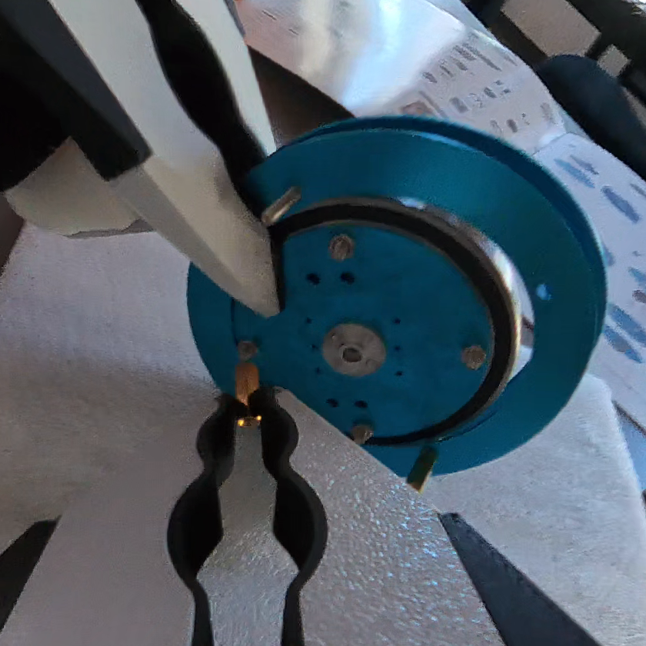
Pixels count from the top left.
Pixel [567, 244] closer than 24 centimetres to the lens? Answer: Yes
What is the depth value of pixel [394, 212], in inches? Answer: 6.7 inches
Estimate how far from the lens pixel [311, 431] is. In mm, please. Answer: 116 millimetres
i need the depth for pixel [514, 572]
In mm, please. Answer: 83 millimetres
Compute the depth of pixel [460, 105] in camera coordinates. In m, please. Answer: 0.495 metres
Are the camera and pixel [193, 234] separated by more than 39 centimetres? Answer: No
